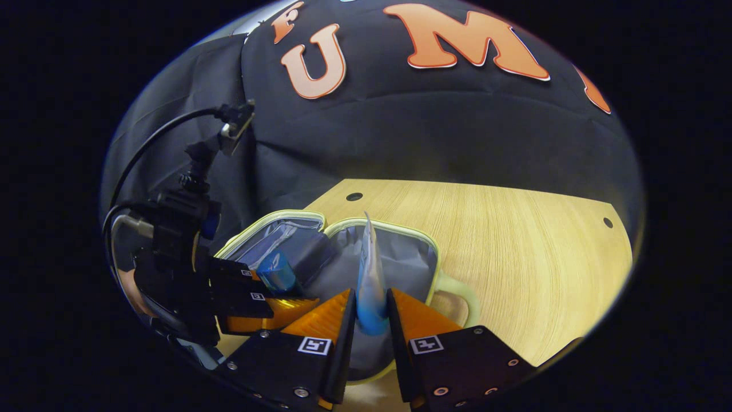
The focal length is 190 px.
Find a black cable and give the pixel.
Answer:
(143,147)

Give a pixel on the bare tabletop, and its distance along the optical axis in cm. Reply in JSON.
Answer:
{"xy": [503, 246], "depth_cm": 28.5}

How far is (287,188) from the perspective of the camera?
2.593 ft

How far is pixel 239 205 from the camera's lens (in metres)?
0.601

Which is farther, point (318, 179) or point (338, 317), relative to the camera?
point (318, 179)

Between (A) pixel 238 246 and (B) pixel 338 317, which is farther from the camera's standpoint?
(A) pixel 238 246

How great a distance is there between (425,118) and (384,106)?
0.380 ft

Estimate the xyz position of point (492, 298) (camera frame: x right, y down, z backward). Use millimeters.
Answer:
(198, 157, -208)

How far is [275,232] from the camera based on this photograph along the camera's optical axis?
438 mm

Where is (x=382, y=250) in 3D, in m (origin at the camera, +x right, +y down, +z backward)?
(0.031, 0.088, -0.347)

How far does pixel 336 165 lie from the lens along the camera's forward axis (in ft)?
2.203

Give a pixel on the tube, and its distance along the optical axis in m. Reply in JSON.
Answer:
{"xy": [370, 281], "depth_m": 0.123}

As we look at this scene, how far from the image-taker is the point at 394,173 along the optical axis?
59.5 cm

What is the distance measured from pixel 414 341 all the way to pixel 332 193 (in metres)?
0.634

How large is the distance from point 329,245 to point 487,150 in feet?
1.527

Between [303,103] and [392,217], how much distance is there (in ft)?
1.698

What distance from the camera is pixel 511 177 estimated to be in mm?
398

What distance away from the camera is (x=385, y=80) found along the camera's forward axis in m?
0.355

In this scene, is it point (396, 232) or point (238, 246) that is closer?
point (396, 232)

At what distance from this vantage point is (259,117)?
0.608m
